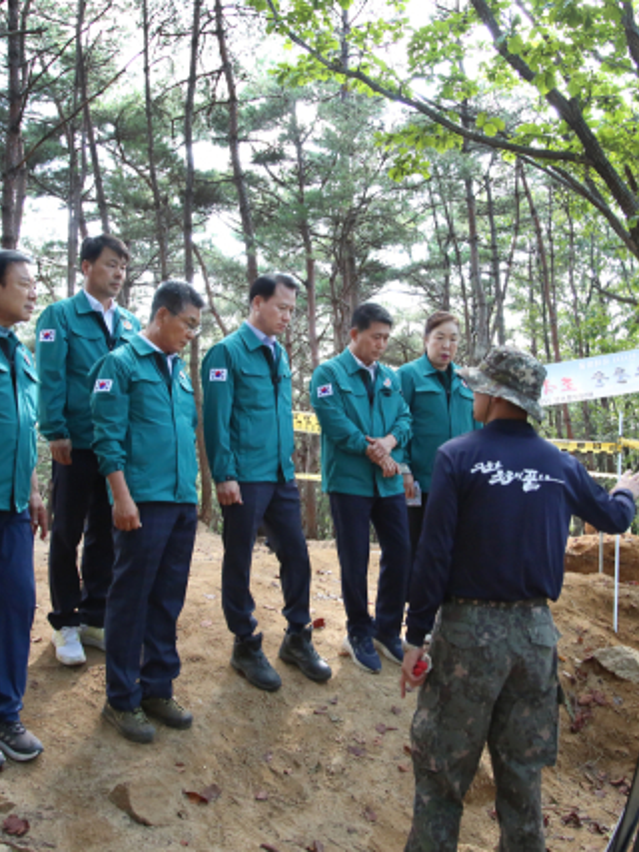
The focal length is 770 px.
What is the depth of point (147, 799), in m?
3.113
